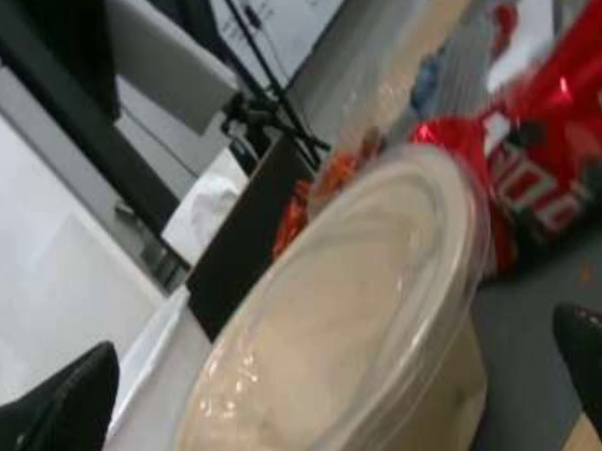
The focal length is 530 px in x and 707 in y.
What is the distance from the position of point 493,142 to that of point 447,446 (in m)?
0.093

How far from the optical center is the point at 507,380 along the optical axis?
189 millimetres

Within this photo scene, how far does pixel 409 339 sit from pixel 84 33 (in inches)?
37.51

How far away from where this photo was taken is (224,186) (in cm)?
71.3

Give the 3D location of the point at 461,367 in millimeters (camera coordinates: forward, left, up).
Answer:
(180, -55, -37)

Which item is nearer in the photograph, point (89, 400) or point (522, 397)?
point (89, 400)

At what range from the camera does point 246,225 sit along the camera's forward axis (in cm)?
66.7

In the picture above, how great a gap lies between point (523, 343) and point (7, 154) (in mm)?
692

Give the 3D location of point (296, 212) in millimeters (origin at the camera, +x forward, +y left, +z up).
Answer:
(515, 5, 9)

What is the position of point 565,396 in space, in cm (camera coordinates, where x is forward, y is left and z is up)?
(16.4, -8.4, -4.1)

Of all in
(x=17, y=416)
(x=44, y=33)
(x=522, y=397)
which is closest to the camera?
(x=17, y=416)

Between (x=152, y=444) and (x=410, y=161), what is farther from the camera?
(x=152, y=444)

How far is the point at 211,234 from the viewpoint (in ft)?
2.306

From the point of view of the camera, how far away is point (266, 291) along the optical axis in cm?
29.0

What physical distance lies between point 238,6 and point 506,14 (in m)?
2.336

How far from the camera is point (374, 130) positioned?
1.634 ft

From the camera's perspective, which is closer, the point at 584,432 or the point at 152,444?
the point at 584,432

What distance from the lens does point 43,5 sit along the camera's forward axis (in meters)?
0.848

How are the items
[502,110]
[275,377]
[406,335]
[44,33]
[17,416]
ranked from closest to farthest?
[17,416] < [406,335] < [502,110] < [275,377] < [44,33]

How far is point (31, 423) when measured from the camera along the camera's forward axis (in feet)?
0.277

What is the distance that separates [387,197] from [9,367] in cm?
64.1

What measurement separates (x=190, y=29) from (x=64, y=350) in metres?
0.820

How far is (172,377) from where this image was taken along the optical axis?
1.107ft
